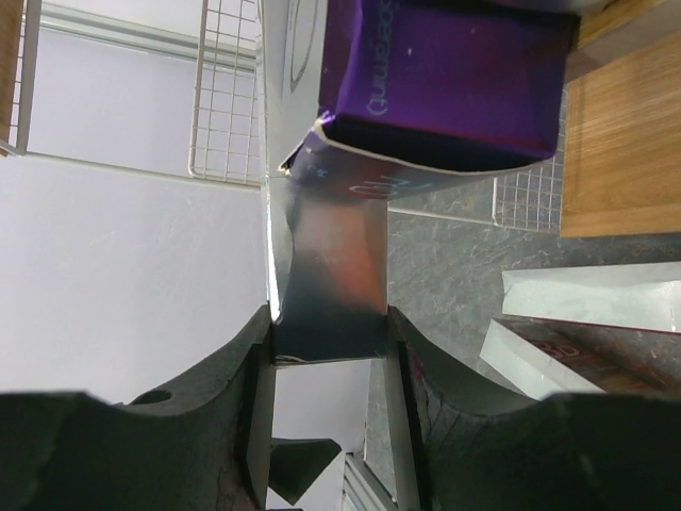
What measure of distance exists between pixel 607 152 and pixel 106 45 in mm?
731

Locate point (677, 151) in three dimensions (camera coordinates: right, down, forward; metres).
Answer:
(0.223, -0.069, 0.271)

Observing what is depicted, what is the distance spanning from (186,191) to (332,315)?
2.159ft

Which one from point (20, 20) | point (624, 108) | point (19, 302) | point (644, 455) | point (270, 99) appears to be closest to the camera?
point (644, 455)

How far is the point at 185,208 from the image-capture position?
2.355 ft

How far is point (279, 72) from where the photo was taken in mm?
104

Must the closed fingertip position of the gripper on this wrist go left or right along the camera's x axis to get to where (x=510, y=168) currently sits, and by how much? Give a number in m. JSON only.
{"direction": "right", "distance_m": 0.028}

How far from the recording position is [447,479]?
6.3 cm

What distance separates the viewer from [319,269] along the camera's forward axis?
0.411 feet

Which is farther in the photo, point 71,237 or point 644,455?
point 71,237

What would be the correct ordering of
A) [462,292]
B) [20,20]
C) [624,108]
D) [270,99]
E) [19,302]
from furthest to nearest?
[19,302], [462,292], [624,108], [20,20], [270,99]

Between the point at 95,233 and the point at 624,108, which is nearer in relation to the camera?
the point at 624,108

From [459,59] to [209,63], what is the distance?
0.765m

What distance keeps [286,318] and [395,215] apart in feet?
1.923

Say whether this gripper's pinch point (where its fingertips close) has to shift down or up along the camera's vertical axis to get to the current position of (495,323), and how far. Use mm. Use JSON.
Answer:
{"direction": "down", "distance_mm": 37}

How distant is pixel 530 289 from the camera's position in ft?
1.061

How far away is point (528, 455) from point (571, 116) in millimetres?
384

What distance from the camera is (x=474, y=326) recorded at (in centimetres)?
48.1

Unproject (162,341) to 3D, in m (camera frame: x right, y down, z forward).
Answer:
(-0.302, 0.145, 0.710)

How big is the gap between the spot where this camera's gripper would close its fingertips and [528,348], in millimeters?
237

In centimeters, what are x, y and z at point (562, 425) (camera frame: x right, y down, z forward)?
(1.9, 1.4, 3.5)

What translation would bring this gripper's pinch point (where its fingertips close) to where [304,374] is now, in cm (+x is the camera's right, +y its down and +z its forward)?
(-6.2, 20.4, 64.6)

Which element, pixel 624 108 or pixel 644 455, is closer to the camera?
pixel 644 455

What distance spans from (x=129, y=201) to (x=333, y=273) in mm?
669

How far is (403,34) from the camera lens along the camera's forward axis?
0.054m

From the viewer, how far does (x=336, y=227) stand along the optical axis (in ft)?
0.406

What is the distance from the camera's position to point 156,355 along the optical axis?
70.8 cm
